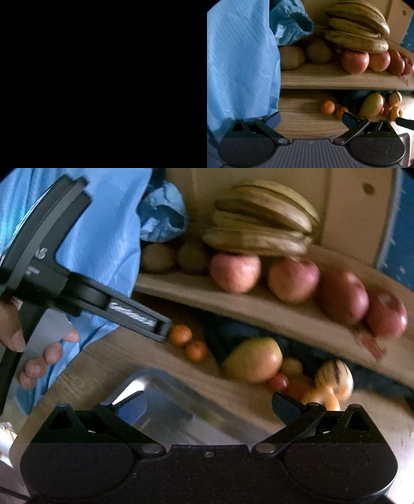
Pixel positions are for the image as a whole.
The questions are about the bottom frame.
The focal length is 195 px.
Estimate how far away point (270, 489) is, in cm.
3.8
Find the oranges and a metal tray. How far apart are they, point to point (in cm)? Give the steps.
Oranges: pixel (181, 334), depth ≈ 26.5 cm
Metal tray: pixel (165, 400), depth ≈ 22.4 cm
Offset across the image ≈ 8.2 cm
Depth offset = 26.5 − 22.4 = 4.1 cm
Distance = √(offset across the image² + depth offset²) = √(8.2² + 4.1²) = 9.2 cm
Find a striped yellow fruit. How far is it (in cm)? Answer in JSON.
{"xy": [335, 377], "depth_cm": 18.8}
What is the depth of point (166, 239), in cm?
26.2
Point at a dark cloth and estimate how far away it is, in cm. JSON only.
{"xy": [232, 328], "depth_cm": 24.6}
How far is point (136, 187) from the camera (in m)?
0.202
